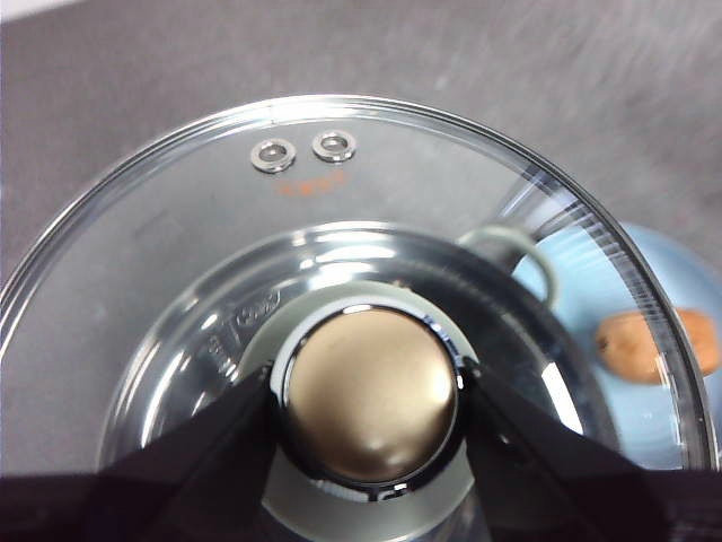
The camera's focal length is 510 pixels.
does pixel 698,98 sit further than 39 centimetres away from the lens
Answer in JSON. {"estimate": true}
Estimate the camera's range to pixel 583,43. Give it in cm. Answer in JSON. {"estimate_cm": 58.5}
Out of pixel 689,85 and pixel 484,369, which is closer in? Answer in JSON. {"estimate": "pixel 484,369"}
